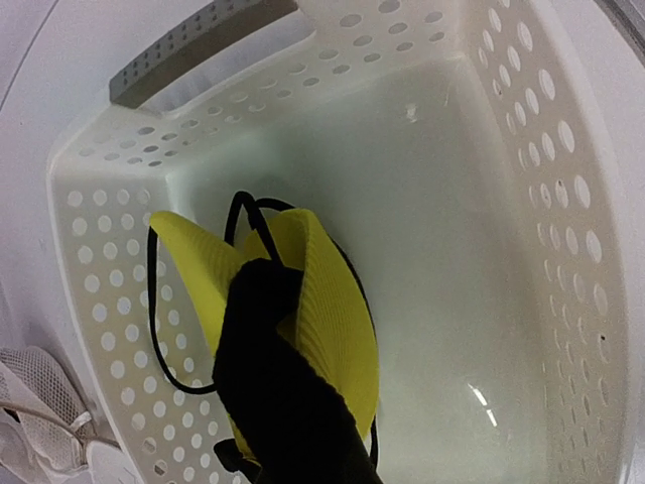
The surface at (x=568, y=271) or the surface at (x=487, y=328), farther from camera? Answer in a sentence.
For the surface at (x=568, y=271) versus the surface at (x=487, y=328), the deeper object is the surface at (x=487, y=328).
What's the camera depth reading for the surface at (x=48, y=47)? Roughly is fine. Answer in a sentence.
The camera's distance to the surface at (x=48, y=47) comes out to 0.28 m.
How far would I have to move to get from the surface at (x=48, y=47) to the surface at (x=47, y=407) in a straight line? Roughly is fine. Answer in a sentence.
distance from the surface at (x=48, y=47) to the surface at (x=47, y=407) is roughly 0.41 m
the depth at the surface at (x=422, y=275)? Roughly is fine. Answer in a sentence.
The estimated depth of the surface at (x=422, y=275) from the camera is 0.16 m.
